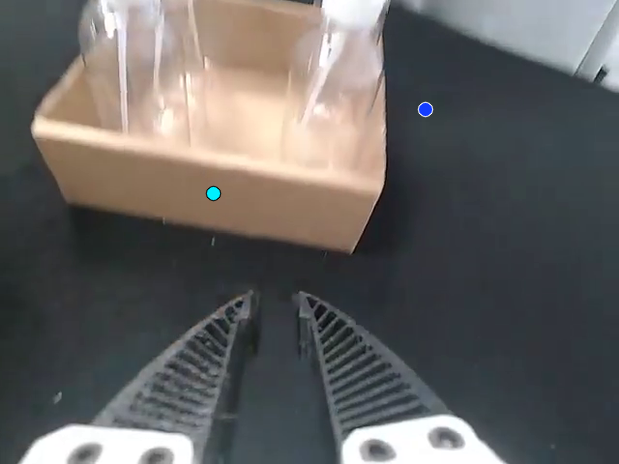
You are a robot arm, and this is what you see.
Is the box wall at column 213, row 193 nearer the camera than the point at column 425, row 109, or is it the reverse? box wall at column 213, row 193
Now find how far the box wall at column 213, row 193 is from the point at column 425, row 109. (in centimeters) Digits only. 16.2
